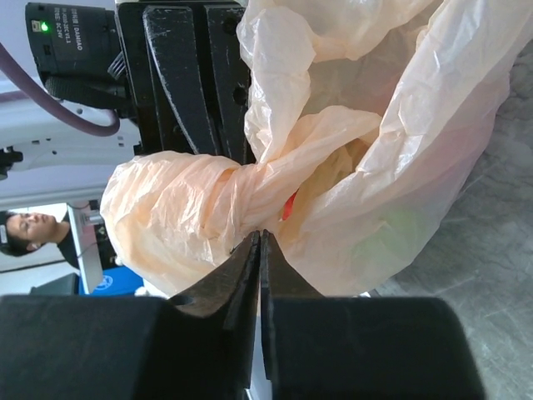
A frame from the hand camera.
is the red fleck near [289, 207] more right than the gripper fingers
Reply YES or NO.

YES.

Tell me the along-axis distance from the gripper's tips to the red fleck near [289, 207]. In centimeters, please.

Still 1.4 centimeters.

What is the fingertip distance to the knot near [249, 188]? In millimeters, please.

Estimated at 24 millimeters.

